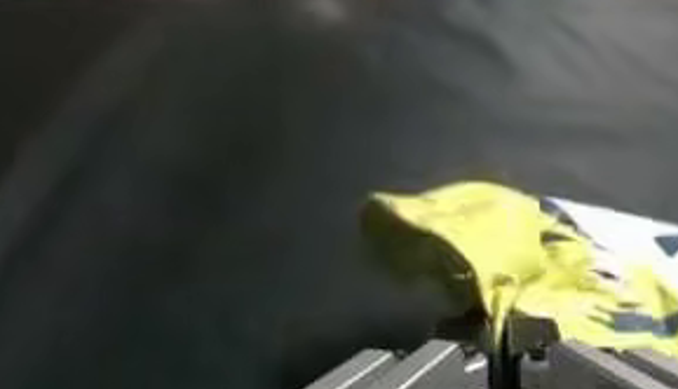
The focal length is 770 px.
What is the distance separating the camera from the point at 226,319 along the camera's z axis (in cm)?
34.5

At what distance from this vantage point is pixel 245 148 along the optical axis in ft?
1.454

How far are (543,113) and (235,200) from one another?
0.189m

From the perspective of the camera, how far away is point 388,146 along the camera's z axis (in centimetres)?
43.9

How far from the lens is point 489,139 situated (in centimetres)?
43.9

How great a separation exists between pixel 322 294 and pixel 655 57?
304 mm

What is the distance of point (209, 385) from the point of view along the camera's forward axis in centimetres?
31.8

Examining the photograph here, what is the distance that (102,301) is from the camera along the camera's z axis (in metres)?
0.359

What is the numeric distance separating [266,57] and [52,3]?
0.184 meters

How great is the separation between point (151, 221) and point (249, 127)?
0.089m

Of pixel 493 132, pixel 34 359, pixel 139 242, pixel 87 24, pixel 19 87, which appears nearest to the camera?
pixel 34 359

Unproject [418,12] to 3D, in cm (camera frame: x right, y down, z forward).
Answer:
(6.0, -13.6, 56.7)

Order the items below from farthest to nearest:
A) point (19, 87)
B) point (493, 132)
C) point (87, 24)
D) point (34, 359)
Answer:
point (87, 24) → point (19, 87) → point (493, 132) → point (34, 359)

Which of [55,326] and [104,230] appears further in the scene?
[104,230]

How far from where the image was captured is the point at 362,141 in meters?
0.444

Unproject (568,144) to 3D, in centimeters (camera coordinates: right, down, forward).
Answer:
(13.3, -2.9, 43.1)

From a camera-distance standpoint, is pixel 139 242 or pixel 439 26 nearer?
pixel 139 242

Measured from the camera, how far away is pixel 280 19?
56.8 cm

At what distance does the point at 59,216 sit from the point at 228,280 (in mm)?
100

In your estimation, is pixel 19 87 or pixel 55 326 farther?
pixel 19 87

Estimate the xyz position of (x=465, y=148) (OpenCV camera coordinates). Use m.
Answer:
(0.072, -0.026, 0.433)

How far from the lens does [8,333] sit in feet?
1.139

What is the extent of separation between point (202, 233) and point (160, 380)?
8.7cm
